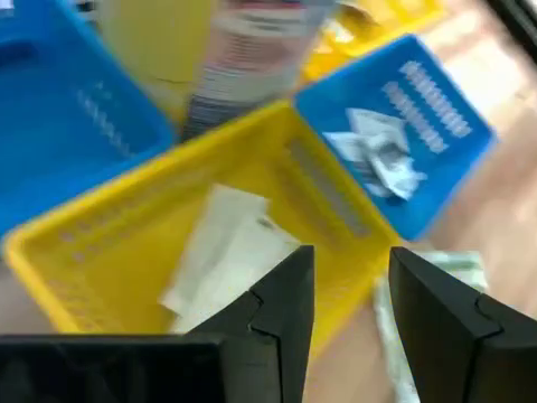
<question>If a hook dragged the blue bin near x=396, y=83 horizontally until it lined up with the picture's centre, would it move right or left?</question>
<answer>Left</answer>
<question>For someone facing the lens head-on, which arm, right or left, could reach the yellow bin near x=92, y=256 without crossing their body?</question>
<answer>Right</answer>
<question>If the gripper is at the image centre, which way, right or left, must it move in the image to reach the yellow bin near x=92, y=256?</question>
<answer>Left</answer>
